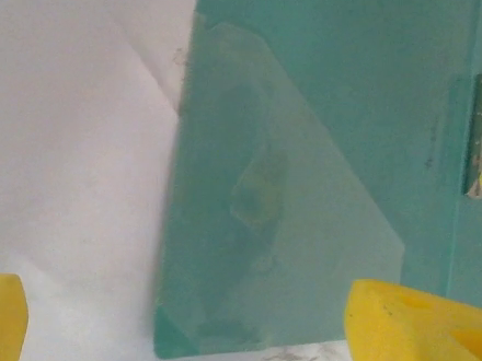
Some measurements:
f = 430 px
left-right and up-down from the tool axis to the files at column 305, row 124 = 66 millimeters to the right, 27 millimeters down
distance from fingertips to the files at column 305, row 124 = 172 millimeters
